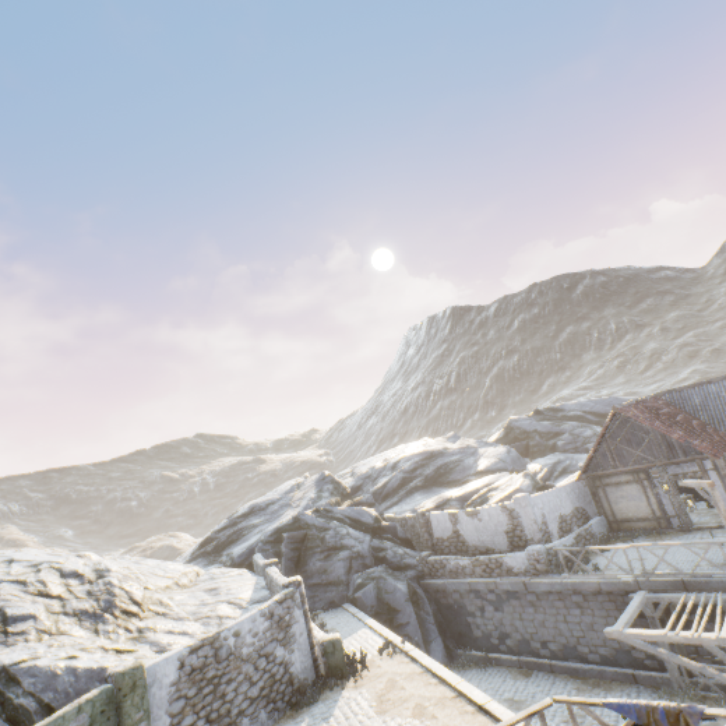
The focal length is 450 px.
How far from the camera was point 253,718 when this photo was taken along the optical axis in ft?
43.3

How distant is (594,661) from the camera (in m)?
18.2

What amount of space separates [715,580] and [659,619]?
8.28 feet

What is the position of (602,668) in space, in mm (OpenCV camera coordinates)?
(8930, 11393, 17844)

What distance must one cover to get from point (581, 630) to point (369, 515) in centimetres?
1230

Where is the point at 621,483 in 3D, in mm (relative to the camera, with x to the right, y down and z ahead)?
(12783, 5946, 23016)

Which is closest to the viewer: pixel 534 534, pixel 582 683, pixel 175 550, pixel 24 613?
pixel 24 613

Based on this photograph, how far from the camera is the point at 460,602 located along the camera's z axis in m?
22.7

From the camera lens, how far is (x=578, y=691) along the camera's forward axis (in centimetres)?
1747

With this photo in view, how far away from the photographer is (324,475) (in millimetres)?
35034

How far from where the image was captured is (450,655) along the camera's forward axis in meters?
22.0

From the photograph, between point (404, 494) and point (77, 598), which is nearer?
point (77, 598)

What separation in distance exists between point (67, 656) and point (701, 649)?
19816 mm

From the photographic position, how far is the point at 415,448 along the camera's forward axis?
41.0 metres

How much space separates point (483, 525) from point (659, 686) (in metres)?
8.31

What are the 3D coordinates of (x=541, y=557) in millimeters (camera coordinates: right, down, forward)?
(7592, 8321, 20025)

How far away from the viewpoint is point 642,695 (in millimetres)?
16346

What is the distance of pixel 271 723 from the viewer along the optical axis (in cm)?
1357

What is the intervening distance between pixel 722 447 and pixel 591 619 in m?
10.0

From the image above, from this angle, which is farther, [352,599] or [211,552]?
[211,552]

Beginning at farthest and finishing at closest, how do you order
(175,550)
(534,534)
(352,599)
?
(175,550) > (352,599) > (534,534)

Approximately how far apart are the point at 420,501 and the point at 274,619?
18.4m

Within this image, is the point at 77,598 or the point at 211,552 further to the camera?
the point at 211,552
